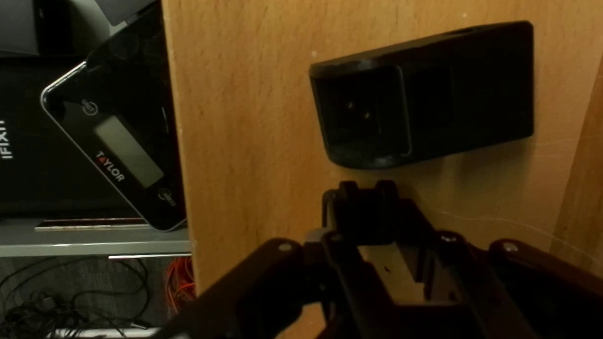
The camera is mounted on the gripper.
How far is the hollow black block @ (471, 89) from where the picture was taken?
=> 5.2 inches
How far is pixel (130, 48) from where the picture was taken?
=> 10.6 inches
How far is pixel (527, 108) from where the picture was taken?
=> 5.4 inches
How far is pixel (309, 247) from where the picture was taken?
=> 5.1 inches
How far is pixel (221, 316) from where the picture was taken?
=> 3.5 inches
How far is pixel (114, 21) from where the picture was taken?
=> 10.6 inches
